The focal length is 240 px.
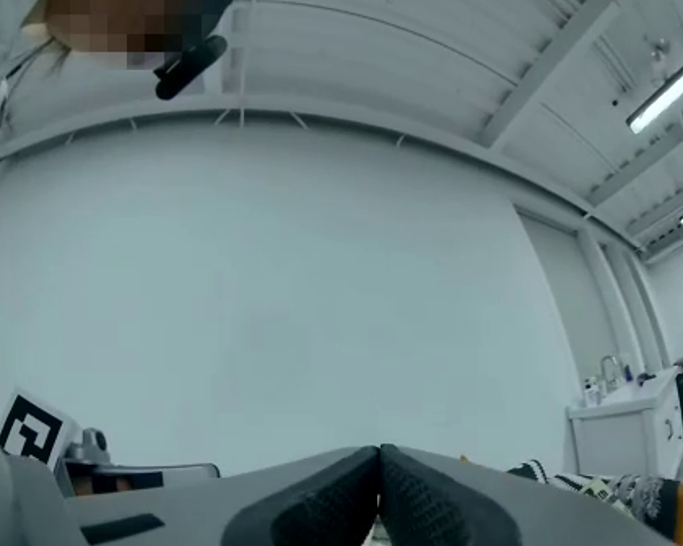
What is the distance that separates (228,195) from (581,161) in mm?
3096

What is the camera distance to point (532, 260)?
1430 millimetres

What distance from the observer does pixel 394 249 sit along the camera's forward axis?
1.161m

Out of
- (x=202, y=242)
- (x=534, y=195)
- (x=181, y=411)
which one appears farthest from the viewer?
(x=534, y=195)

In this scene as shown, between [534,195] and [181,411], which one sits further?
[534,195]

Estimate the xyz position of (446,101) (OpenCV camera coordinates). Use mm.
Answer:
(692, -1274, 1559)

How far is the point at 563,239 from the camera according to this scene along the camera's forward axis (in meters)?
2.143

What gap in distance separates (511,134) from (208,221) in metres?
2.048

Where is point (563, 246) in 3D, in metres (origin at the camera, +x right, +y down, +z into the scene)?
(2.367, -0.416, 2.069)

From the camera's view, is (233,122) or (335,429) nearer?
(335,429)

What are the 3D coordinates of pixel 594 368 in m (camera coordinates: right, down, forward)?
(2.147, 0.710, 1.322)

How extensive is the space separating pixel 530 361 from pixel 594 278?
2.218 metres

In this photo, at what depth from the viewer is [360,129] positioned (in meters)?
1.699

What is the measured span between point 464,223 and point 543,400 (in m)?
1.126

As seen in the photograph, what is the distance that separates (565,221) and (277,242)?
307.6 cm

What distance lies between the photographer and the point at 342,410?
0.739m

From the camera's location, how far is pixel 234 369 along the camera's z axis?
2.470ft

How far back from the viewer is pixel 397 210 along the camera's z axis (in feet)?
4.311

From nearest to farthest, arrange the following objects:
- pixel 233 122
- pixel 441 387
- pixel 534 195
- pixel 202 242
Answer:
pixel 441 387, pixel 202 242, pixel 233 122, pixel 534 195

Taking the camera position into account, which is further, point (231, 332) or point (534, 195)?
point (534, 195)

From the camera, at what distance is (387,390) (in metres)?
0.799

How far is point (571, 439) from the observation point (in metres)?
0.779

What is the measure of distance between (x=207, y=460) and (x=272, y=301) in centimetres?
57.8
